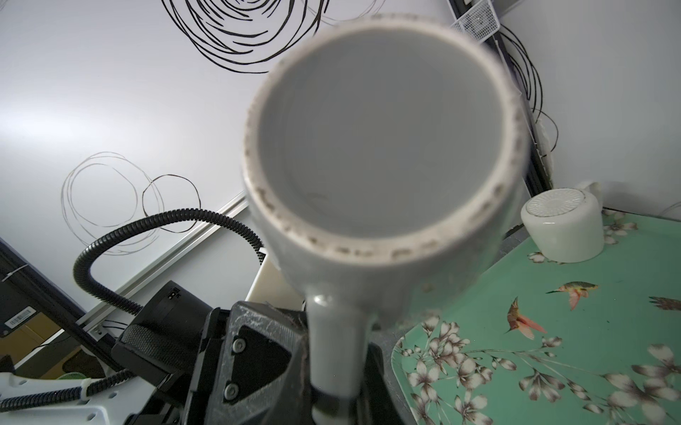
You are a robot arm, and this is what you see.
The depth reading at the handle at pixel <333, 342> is 2.4 inches.
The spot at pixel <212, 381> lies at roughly 5.8 inches from the camera.
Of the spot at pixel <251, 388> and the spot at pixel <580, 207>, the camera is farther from the spot at pixel <580, 207>.
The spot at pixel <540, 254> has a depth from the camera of 17.1 inches.
